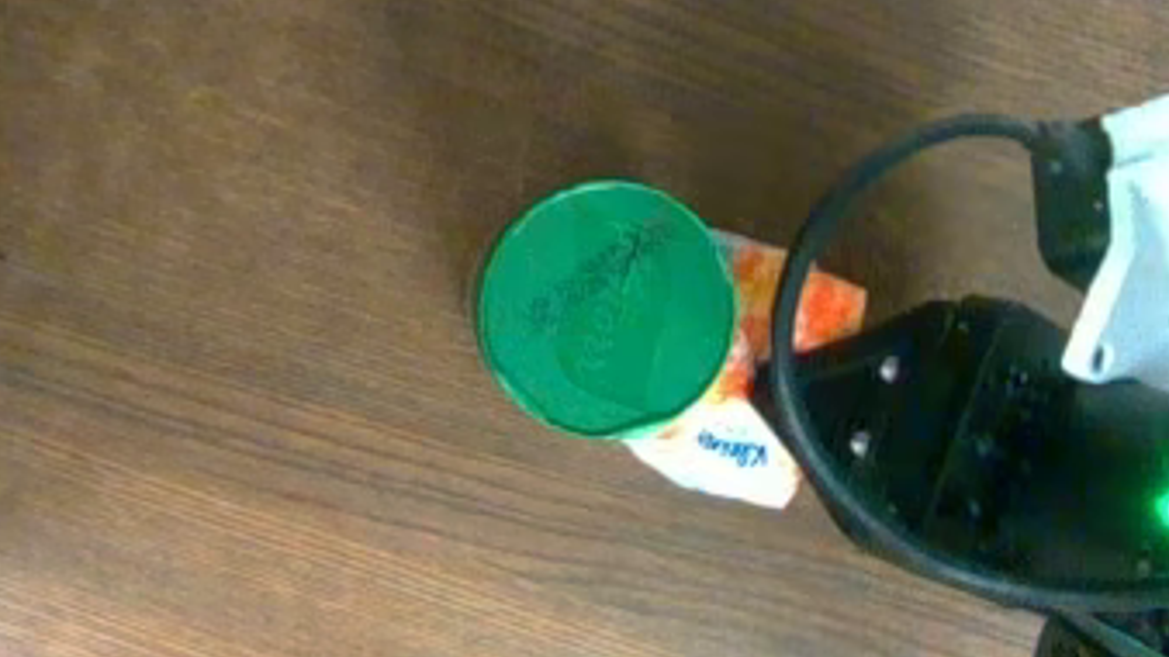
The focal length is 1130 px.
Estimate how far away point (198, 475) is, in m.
0.363
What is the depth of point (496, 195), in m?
0.366
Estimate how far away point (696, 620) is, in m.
0.370
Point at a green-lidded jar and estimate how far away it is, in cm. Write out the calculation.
Position in the image: (603, 285)
Edge pixels: (502, 385), (710, 236)
Size in pixels = √((710 - 502)² + (385 - 236)²) = 256 px
True size ≈ 6.5 cm
Depth = focal length × true size / size in pixels = 1130 × 6.5 / 256 = 28.7 cm
